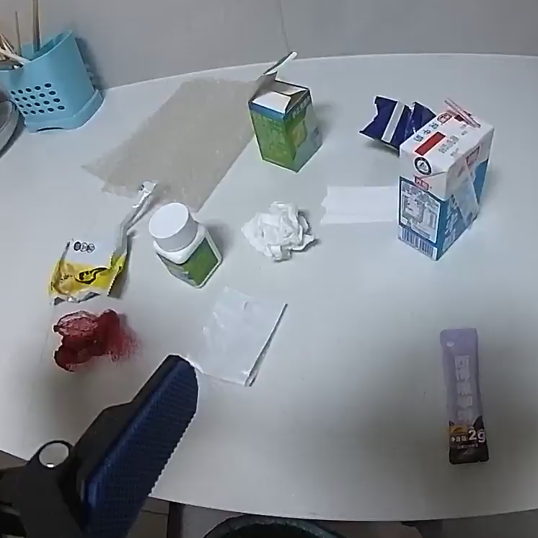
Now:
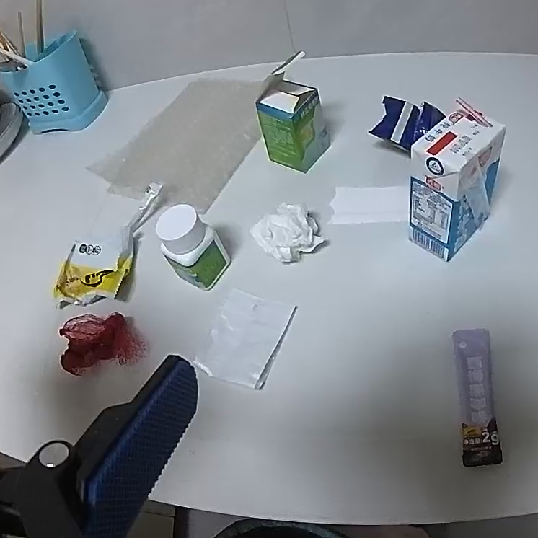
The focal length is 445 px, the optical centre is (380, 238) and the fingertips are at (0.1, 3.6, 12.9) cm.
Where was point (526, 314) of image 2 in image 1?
[517, 314]
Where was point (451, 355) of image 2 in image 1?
[439, 353]
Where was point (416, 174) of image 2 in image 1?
[405, 174]
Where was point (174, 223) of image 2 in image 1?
[166, 222]
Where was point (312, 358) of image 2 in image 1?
[305, 357]
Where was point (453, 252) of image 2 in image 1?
[442, 251]
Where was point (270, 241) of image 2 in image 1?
[261, 240]
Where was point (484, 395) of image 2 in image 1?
[471, 393]
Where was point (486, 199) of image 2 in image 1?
[475, 198]
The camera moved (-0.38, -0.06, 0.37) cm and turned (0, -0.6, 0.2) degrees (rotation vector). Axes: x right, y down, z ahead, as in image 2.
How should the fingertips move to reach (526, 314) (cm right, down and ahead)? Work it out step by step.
Same point in image 1: (517, 314)
Lens distortion: small
With the camera's turn undone = (517, 314) rotated by (0, 0.6, -0.2) degrees = (522, 314)
Shift in x = 522 − 526 = -4 px, too small to triangulate
Estimated depth ≈ 33.7 cm
Right of the camera ≈ 11.6 cm
Down from the camera ≈ 6.0 cm
From the fingertips = (right, down, depth) − fingertips = (11.6, 6.0, 33.7) − (0.1, 3.6, 12.9) = (11.5, 2.4, 20.8) cm
Between the fingers? no
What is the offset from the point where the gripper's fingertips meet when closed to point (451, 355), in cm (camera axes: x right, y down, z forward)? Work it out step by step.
Same point in image 1: (439, 353)
Lens distortion: small
With the camera's turn undone = (439, 353) rotated by (0, 0.6, -0.2) degrees = (444, 353)
Shift in x = 444 − 451 = -7 px, too small to triangulate
Estimated depth ≈ 32.1 cm
Right of the camera ≈ 5.3 cm
Down from the camera ≈ 8.7 cm
From the fingertips = (right, down, depth) − fingertips = (5.3, 8.7, 32.1) − (0.1, 3.6, 12.9) = (5.2, 5.1, 19.2) cm
Between the fingers? no
